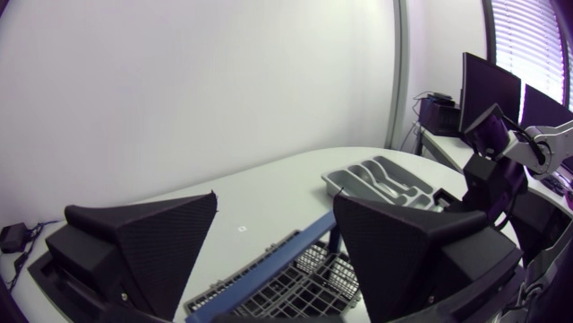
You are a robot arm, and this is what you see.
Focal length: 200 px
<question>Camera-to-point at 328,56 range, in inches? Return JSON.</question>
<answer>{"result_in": 31.3}</answer>
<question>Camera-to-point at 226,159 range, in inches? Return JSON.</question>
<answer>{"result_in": 27.7}</answer>
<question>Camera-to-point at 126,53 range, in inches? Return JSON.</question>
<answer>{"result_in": 16.1}</answer>
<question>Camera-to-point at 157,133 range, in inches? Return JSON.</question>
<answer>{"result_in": 21.3}</answer>
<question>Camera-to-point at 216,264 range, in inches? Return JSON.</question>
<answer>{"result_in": 14.4}</answer>
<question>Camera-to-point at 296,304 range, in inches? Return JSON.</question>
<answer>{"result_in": 7.6}</answer>
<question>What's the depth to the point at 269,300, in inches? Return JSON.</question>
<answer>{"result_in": 7.7}</answer>
